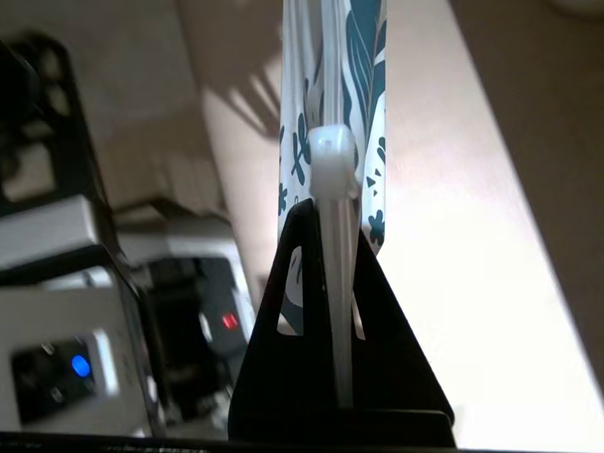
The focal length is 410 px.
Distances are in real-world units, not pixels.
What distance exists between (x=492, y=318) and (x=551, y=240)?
68mm

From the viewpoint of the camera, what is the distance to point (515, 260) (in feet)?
0.937

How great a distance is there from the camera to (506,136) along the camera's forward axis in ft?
0.981

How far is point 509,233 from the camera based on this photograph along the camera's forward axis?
11.36 inches

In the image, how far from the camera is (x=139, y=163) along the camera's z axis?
1.124 metres

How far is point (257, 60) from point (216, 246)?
0.547 m

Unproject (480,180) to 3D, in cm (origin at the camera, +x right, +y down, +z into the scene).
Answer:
(12.8, -3.3, 29.5)

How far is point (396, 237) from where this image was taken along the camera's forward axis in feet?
0.957

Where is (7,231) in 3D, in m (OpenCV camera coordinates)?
(-0.340, 0.005, 0.451)

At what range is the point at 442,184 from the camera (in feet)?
0.970

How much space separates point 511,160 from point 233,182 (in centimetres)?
20.3

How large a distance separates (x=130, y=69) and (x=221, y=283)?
767 mm

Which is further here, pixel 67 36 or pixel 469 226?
pixel 67 36

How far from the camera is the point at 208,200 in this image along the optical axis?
1.084 m

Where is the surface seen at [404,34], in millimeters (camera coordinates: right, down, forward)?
(78, -147, 314)

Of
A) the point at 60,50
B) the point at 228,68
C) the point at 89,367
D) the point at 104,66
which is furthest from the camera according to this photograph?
the point at 104,66

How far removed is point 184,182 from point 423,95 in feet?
2.940

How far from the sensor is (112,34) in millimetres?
1205

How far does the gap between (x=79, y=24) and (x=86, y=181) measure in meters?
1.038

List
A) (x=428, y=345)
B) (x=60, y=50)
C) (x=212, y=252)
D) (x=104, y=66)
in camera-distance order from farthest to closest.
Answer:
(x=104, y=66) > (x=212, y=252) > (x=60, y=50) > (x=428, y=345)

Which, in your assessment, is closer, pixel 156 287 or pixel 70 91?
pixel 70 91

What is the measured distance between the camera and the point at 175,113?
113.9 cm

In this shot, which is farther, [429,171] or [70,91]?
[70,91]
